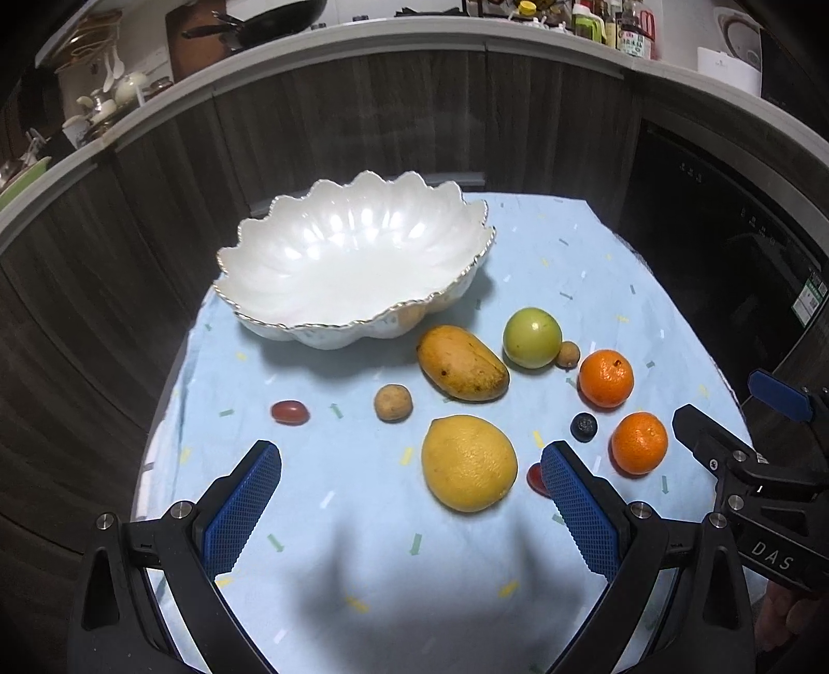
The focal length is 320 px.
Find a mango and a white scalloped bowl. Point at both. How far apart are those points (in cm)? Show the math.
Mango: at (453, 356), depth ≈ 22.8 cm
White scalloped bowl: at (341, 265), depth ≈ 35.4 cm
Offset across the image ≈ 15.3 cm
Depth offset = 35.4 − 22.8 = 12.6 cm
Total distance = √(offset across the image² + depth offset²) = √(15.3² + 12.6²) = 19.8 cm
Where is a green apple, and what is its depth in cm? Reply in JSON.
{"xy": [531, 333], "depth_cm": 22.7}
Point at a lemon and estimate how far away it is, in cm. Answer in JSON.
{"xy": [470, 462], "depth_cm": 16.0}
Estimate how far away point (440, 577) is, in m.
0.157
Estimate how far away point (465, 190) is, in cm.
68.9
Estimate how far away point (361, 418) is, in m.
0.235
